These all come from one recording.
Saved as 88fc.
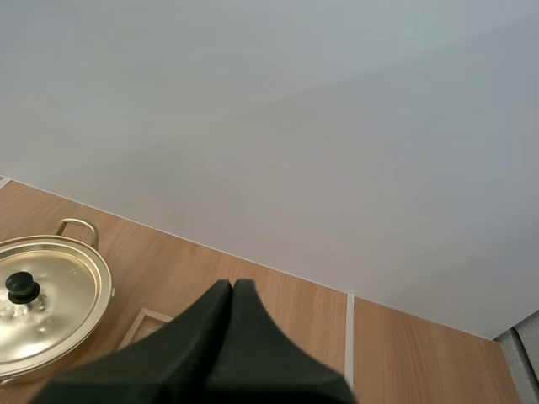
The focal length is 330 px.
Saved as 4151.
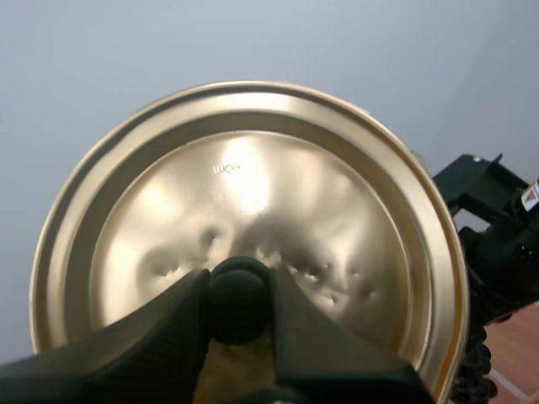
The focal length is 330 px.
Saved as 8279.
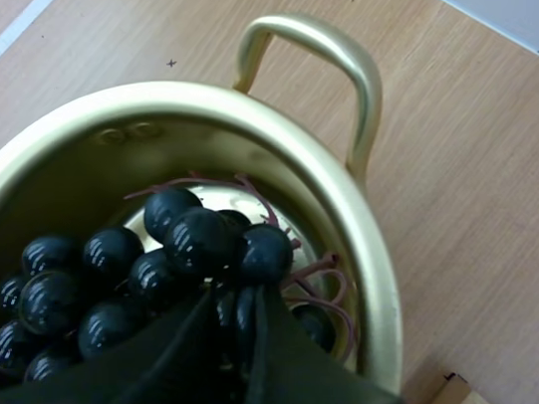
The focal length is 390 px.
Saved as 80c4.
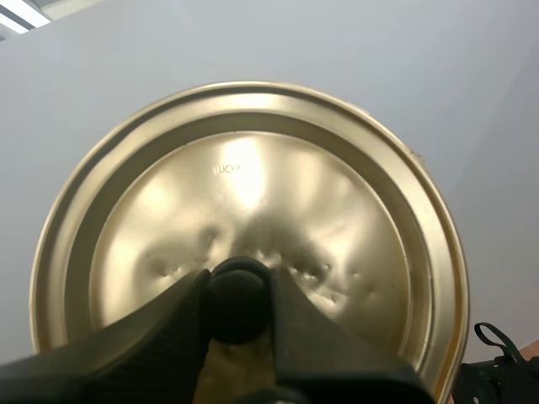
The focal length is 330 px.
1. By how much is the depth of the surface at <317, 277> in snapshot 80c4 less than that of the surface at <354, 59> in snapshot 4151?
0.288 m
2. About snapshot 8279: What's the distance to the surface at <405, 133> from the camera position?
about 0.192 m
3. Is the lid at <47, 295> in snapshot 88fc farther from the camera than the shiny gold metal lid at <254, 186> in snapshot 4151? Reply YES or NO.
YES
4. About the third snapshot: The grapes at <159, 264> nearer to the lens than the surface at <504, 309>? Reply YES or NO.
YES
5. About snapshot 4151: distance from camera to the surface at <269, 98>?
about 0.138 m
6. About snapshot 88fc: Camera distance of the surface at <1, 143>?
about 0.502 m
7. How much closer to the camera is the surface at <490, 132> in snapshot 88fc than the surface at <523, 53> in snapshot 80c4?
0.156 m
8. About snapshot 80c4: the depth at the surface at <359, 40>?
about 0.449 m
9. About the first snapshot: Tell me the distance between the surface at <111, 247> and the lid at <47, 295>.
about 0.153 m
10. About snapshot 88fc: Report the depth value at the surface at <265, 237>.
about 0.511 m
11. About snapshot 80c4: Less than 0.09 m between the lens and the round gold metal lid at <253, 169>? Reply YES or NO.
NO
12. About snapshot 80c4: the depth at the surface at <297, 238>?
about 0.141 m
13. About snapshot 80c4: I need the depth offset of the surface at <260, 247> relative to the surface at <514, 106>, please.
about -0.368 m
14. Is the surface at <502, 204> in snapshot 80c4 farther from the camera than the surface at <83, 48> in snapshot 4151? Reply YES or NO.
YES
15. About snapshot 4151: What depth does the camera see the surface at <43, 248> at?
about 0.135 m
